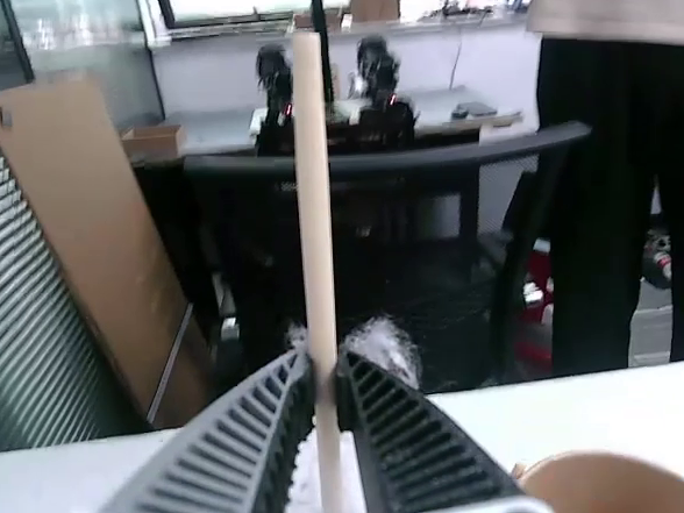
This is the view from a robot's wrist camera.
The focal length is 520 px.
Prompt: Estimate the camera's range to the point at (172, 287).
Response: The distance between the lens and the point at (172, 287) is 1.530 m.

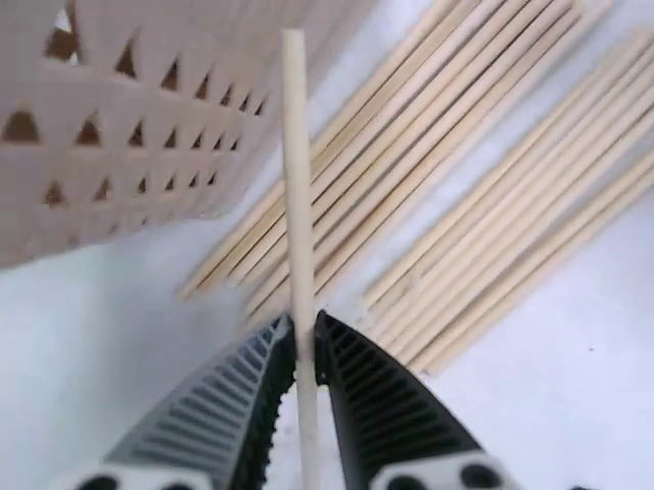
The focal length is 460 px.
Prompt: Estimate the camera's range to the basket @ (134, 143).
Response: The distance between the lens and the basket @ (134, 143) is 0.107 m.

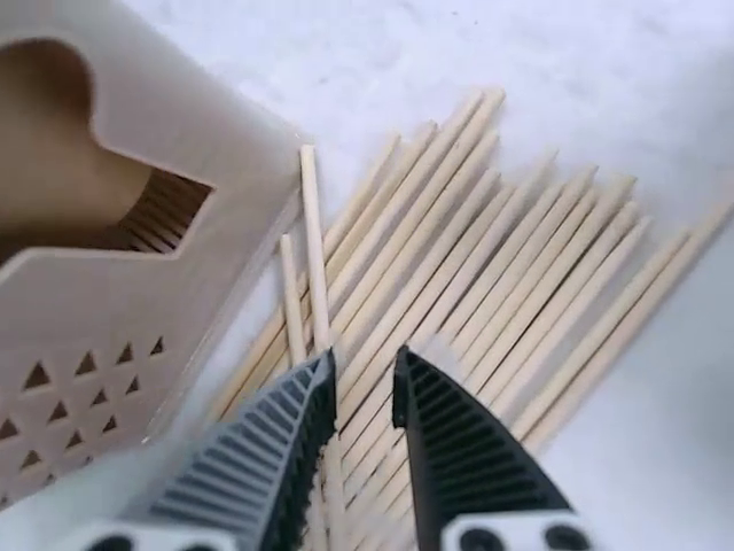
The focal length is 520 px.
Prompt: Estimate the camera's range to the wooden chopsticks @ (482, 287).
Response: The distance between the lens and the wooden chopsticks @ (482, 287) is 0.182 m.

